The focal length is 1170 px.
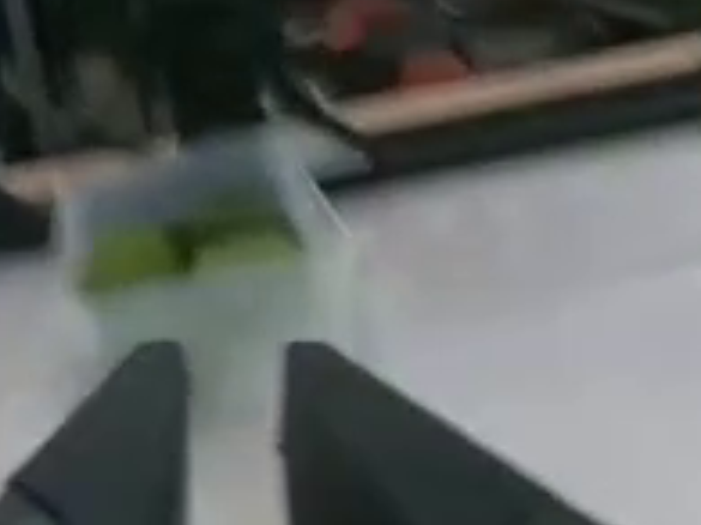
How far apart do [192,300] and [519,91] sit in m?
0.40

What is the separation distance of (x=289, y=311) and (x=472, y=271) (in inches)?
5.69

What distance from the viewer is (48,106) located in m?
2.77

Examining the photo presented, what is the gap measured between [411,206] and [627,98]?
0.554 feet

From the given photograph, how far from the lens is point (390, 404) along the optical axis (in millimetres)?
94

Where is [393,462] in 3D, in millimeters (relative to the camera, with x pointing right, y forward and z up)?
(2, 84, -14)

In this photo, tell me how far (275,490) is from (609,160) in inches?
14.15

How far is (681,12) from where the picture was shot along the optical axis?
7.859 feet

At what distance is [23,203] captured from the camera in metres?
0.69

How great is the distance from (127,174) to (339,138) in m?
0.16

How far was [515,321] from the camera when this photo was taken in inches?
21.70

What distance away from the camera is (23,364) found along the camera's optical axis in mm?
562

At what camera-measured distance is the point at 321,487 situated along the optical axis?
0.302 feet

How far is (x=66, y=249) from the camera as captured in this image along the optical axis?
54.6 cm

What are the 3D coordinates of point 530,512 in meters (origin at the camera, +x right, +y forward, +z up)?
(0.011, 0.077, -0.015)

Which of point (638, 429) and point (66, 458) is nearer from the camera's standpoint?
point (66, 458)

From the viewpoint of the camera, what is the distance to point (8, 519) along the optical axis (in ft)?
0.23

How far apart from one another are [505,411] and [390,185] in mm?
267

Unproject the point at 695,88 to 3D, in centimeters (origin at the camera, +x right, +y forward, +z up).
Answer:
(20.7, 76.7, 10.9)
